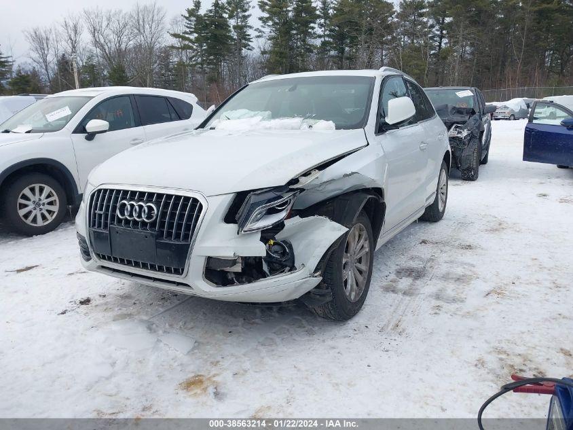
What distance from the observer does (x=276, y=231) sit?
2727mm

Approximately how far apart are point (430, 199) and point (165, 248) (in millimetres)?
3696

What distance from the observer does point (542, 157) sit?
349 inches

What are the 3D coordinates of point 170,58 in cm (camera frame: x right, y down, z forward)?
(-1316, -1775, 5179)

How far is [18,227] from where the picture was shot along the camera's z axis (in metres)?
5.49

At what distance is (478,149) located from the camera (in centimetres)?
904

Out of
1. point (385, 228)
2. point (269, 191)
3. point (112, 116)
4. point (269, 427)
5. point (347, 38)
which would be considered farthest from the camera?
point (347, 38)

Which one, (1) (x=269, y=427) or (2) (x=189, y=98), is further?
(2) (x=189, y=98)

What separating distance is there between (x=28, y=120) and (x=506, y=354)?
6.38m

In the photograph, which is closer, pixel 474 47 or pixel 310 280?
pixel 310 280

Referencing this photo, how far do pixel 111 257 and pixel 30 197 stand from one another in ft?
10.7

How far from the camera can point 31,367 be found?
2820 millimetres

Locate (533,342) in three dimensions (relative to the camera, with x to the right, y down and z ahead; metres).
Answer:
(1.65, 0.86, 3.05)

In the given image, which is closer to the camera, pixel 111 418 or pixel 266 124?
pixel 111 418

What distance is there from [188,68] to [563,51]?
1626 inches

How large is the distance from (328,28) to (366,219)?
44.5 m

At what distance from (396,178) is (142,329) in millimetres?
2429

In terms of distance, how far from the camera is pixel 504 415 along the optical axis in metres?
2.36

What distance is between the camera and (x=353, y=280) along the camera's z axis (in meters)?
3.35

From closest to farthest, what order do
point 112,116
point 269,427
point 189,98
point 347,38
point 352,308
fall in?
point 269,427, point 352,308, point 112,116, point 189,98, point 347,38

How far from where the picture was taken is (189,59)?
160ft

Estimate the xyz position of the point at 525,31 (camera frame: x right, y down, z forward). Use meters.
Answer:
(25.95, -19.87, 49.36)

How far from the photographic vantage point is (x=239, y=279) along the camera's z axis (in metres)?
2.77
